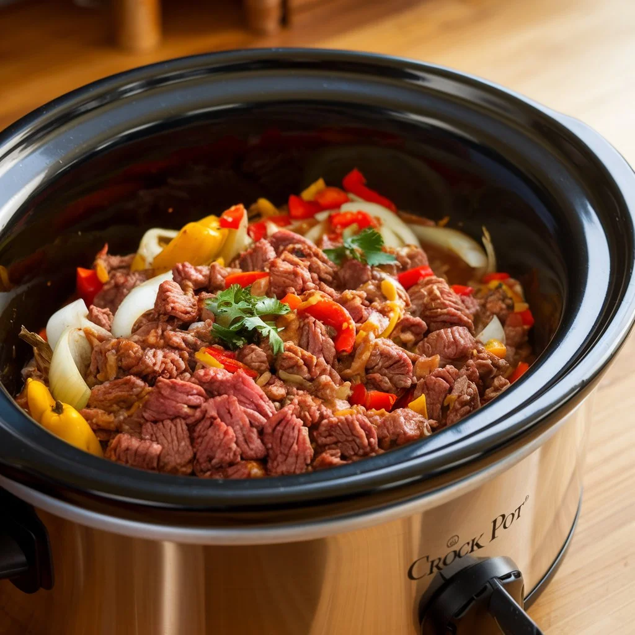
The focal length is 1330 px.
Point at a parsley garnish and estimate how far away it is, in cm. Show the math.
Position in the image: (245, 317)
Endpoints: (205, 303), (276, 327)
Size in the image = √((276 - 205)² + (327 - 303)²) = 75 px
Physical size ≈ 3.9 cm
Distance from the camera = focal length · physical size / size in the image = 1330 · 3.9 / 75 = 69.2 cm
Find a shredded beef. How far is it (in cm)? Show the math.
Position in the image: (286, 443)
Endpoints: (282, 408), (291, 474)
Size in the image = √((291 - 282)² + (474 - 408)²) = 67 px
Physical size ≈ 3.1 cm
Distance from the camera = focal length · physical size / size in the image = 1330 · 3.1 / 67 = 61.5 cm
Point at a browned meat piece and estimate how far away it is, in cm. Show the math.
Position in the image: (239, 391)
Endpoints: (199, 369), (271, 414)
Size in the image = √((271 - 199)² + (414 - 369)²) = 85 px
Physical size ≈ 4.1 cm
Distance from the camera = focal length · physical size / size in the image = 1330 · 4.1 / 85 = 64.2 cm
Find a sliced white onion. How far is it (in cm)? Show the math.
Position in the image: (71, 368)
Endpoints: (69, 405), (72, 328)
Size in the image = √((72 - 69)² + (405 - 328)²) = 77 px
Physical size ≈ 3.9 cm
Distance from the camera = focal length · physical size / size in the image = 1330 · 3.9 / 77 = 67.4 cm
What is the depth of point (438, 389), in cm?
66.5
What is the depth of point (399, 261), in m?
0.775
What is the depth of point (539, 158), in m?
0.725
